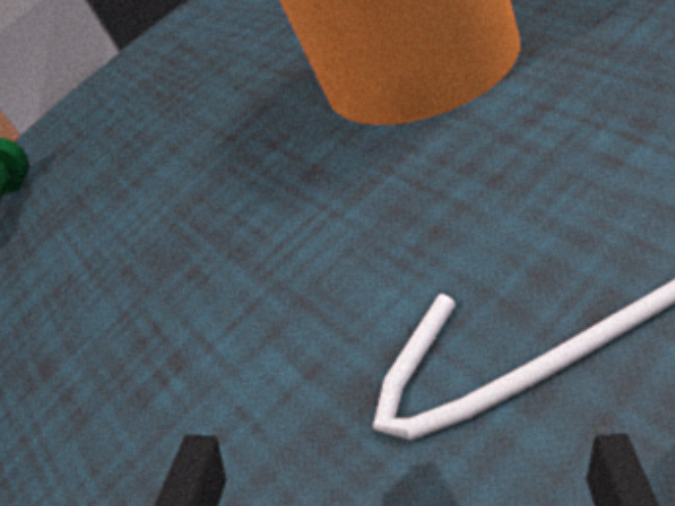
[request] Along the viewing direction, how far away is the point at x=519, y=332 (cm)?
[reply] around 14.8 centimeters
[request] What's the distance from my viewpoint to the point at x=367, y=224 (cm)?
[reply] around 19.2 centimeters
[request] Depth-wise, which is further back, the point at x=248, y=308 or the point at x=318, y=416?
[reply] the point at x=248, y=308
